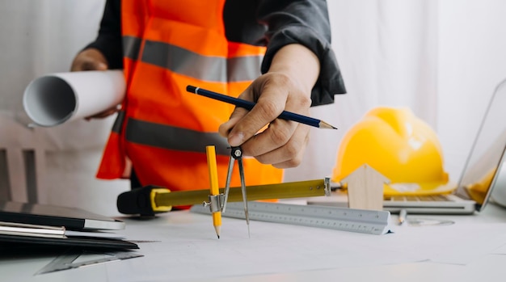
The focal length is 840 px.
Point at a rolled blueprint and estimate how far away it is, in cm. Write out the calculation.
Position in the image: (72, 95)
Edge pixels: (23, 106), (124, 84)
Size in pixels = √((124 − 23)² + (106 − 84)²) = 103 px
Physical size ≈ 16.6 cm
Distance from the camera = focal length × physical size / size in pixels = 840 × 16.6 / 103 = 135.4 cm
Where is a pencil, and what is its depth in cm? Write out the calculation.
Position in the image: (252, 104)
Edge pixels: (186, 88), (336, 128)
Size in pixels = √((336 − 186)² + (128 − 88)²) = 155 px
Physical size ≈ 18.8 cm
Distance from the camera = focal length × physical size / size in pixels = 840 × 18.8 / 155 = 101.9 cm
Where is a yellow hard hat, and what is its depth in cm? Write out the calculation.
Position in the image: (395, 152)
Edge pixels: (345, 134), (453, 186)
Size in pixels = √((453 − 345)² + (186 − 134)²) = 120 px
Physical size ≈ 21.5 cm
Distance from the camera = focal length × physical size / size in pixels = 840 × 21.5 / 120 = 150.5 cm
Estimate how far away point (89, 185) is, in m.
1.902
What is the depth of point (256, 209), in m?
1.220
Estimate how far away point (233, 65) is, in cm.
141.4
